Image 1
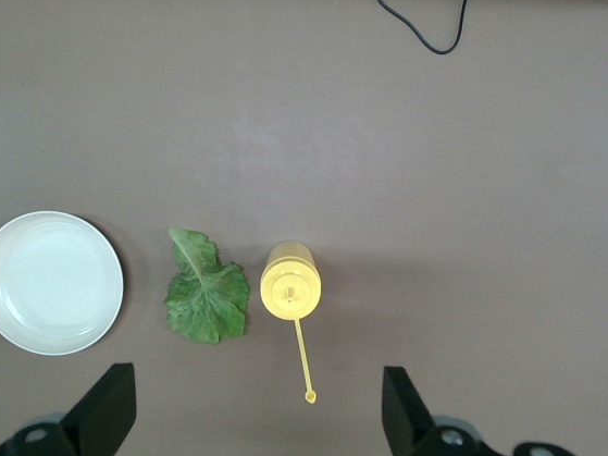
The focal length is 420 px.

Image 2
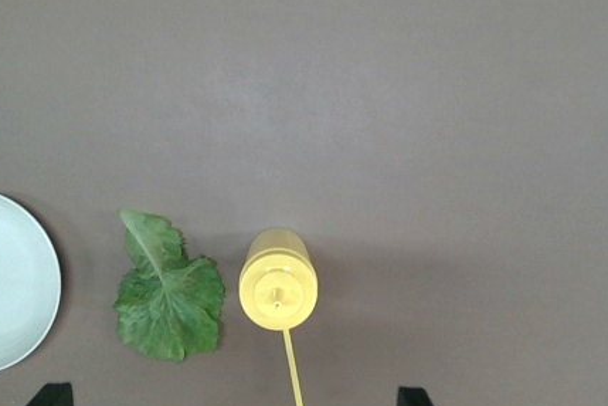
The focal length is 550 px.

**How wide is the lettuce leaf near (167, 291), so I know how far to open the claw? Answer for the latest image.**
Approximately 111 mm

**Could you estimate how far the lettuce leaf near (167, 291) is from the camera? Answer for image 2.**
Approximately 574 mm

